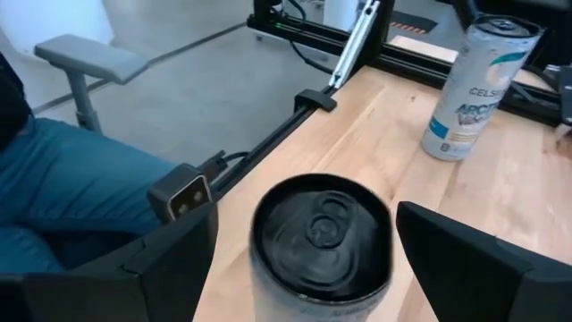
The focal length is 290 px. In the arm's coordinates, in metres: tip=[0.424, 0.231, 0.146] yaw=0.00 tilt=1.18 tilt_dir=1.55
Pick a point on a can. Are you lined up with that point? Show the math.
Can: at (501, 39)
Spot straight below the gripper: (311, 214)
Error right in the picture ~ 0.184 m
Error up in the picture ~ 0.195 m
Picture right, in the arm's axes = (cos(yaw), sin(yaw)) = (cos(0.00), sin(0.00)) = (1.000, 0.000)
Picture up, in the arm's axes = (-sin(yaw), cos(yaw)) = (0.000, 1.000)
Move = error right * picture right + error up * picture up = 0.184 * (1.000, 0.000) + 0.195 * (0.000, 1.000) = (0.184, 0.195) m
Target = tip + move = (0.424, 0.231) + (0.184, 0.195) = (0.608, 0.426) m
Length of the move = sqrt(0.184**2 + 0.195**2) = 0.268 m
Lined up (within 0.02 m)? 0.268 >= 0.02, so no
